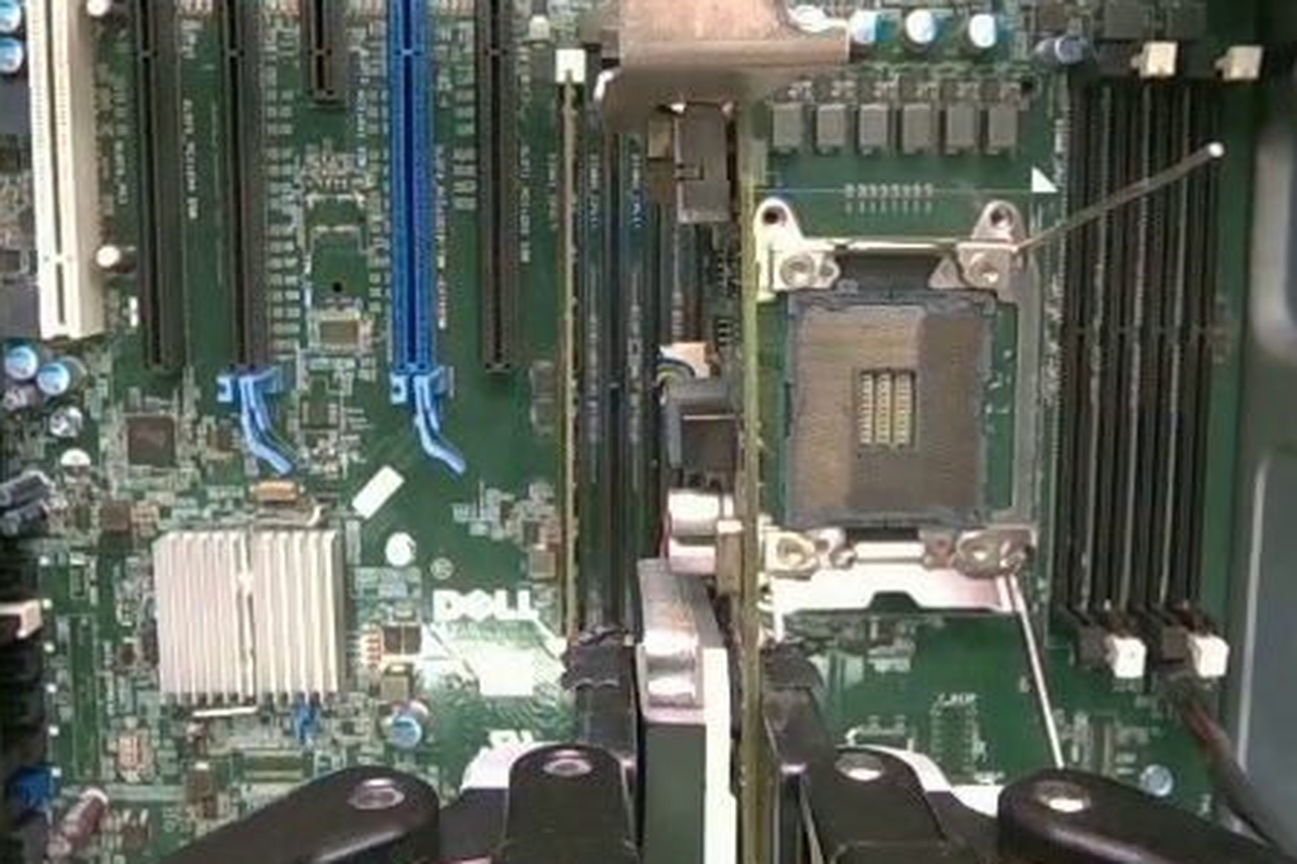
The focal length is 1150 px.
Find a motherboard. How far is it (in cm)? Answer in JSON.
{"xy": [382, 336], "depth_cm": 28.2}
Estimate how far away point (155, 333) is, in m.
0.279
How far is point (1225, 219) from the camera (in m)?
0.285
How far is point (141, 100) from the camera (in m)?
0.273
